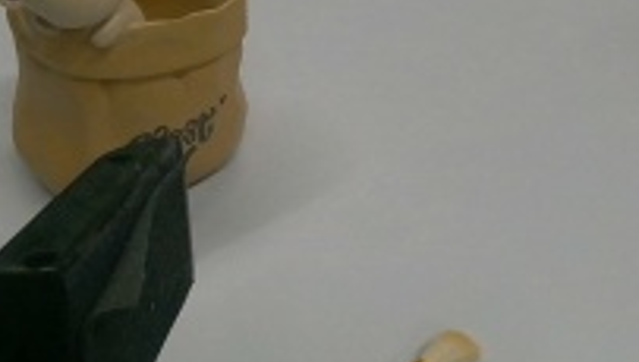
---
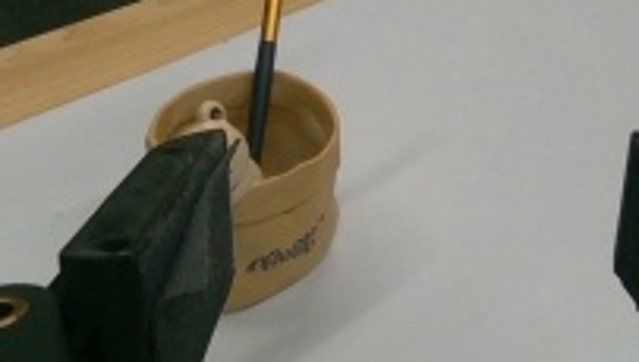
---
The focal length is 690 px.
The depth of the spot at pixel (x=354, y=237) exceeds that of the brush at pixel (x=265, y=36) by 54 millimetres.
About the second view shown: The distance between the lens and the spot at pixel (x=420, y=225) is 348 millimetres.
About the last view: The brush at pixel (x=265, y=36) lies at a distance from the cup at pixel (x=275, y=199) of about 71 millimetres.
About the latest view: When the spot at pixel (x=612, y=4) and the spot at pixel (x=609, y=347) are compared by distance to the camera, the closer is the spot at pixel (x=609, y=347).
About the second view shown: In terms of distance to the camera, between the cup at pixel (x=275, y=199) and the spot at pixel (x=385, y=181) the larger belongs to the spot at pixel (x=385, y=181).
